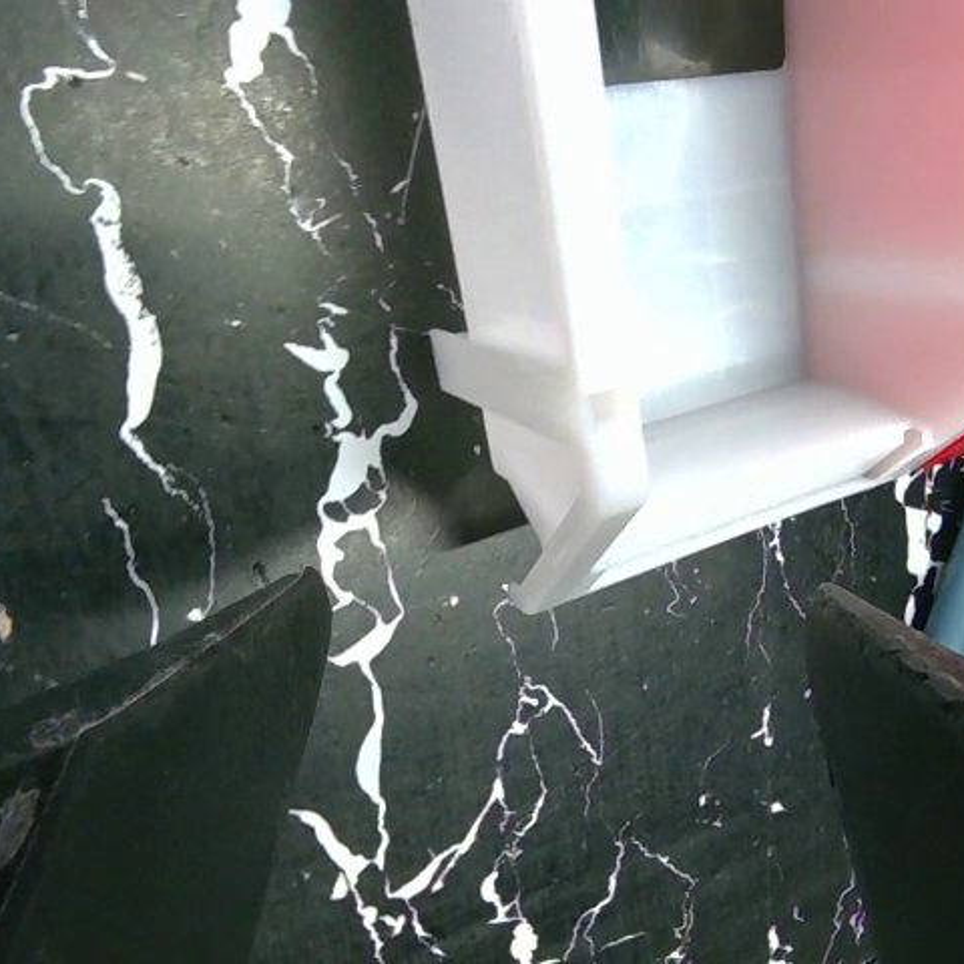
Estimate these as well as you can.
* **gripper tip distance to the white bin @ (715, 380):** 112 millimetres
